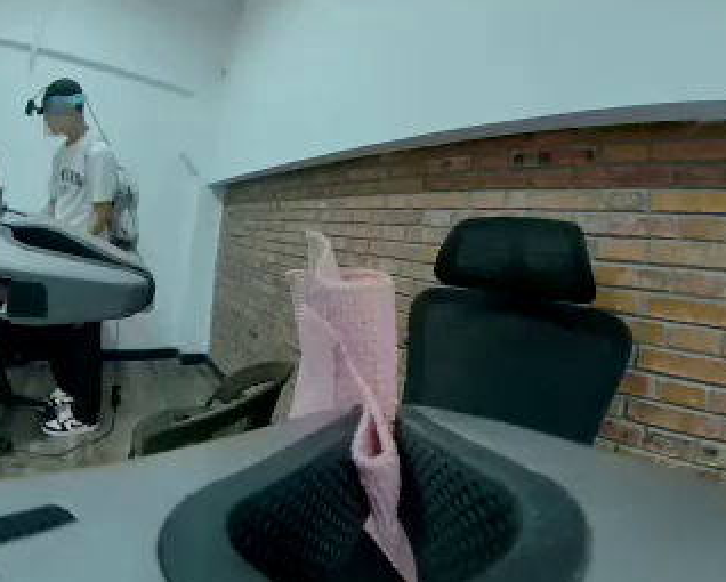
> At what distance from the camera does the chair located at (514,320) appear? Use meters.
roughly 0.847 m
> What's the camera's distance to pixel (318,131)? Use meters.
roughly 1.469 m
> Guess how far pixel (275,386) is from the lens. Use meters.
roughly 1.083 m
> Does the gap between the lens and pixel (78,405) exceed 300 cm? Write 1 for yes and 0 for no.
0
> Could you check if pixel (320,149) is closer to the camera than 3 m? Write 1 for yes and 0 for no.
1
